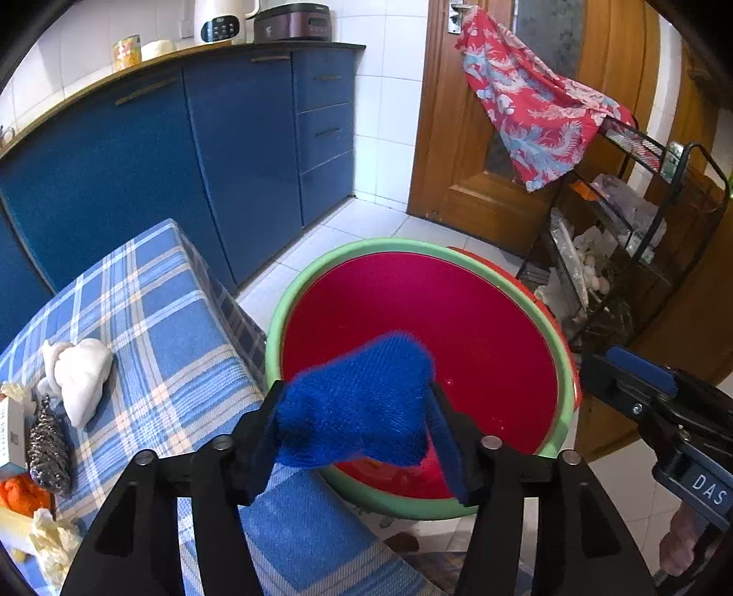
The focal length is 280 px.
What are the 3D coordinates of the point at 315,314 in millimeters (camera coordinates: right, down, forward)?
(-40, 1, 253)

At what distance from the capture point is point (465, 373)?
1.132 ft

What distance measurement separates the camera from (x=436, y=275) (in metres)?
0.291

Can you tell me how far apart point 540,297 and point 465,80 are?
2.629 ft

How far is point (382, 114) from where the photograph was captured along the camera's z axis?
97.4cm

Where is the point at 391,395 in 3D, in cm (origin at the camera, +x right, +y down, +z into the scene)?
(1.2, 3.3, 11.1)

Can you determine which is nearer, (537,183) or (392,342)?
(392,342)

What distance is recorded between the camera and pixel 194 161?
1.751 feet

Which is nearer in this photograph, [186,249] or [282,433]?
[282,433]

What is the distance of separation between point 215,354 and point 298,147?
0.909m

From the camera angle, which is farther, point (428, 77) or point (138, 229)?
point (428, 77)

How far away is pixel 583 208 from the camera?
2.106 feet

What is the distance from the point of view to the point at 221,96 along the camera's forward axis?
1.597ft

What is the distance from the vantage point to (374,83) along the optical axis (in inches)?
34.55

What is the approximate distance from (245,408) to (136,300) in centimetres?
16.0

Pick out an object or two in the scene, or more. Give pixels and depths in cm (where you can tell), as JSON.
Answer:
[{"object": "steel scourer", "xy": [48, 449]}, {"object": "small box", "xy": [11, 435]}, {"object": "plaid-covered table", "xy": [160, 320], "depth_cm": 18.5}, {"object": "blue knitted cloth", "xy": [357, 403], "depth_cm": 10.8}, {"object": "white crumpled tissue", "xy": [79, 375]}, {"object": "orange scrap", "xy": [23, 494]}]

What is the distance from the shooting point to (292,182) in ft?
2.978

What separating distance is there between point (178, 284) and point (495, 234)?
1209 mm
